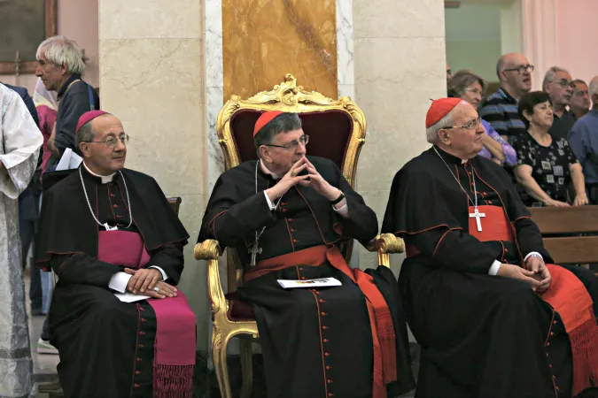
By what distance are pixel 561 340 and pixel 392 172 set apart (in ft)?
8.56

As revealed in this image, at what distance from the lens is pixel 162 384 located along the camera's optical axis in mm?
7305

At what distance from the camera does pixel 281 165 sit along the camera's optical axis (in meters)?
8.37

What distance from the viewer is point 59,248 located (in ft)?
26.0

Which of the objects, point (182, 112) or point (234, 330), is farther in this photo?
point (182, 112)

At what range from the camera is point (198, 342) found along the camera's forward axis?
9.76m

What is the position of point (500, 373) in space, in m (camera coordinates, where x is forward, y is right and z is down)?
(7.39, 0.90, 0.78)

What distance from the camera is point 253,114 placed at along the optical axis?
9125mm

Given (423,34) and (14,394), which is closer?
(14,394)

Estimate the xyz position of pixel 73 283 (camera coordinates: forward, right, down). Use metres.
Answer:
(7.77, -1.05, 0.39)

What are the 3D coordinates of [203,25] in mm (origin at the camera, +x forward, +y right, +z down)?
(9641, -554, -1007)

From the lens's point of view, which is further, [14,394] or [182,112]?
[182,112]

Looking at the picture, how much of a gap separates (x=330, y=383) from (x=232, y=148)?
2.17m

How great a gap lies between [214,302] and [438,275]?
1.21 m

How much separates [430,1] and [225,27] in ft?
4.59

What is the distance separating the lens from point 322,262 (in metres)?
8.32

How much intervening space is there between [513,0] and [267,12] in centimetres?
1132

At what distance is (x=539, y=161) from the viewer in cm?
1073

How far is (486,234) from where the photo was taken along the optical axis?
8.44 m

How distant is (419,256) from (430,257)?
26 cm

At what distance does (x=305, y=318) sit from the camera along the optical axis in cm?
737
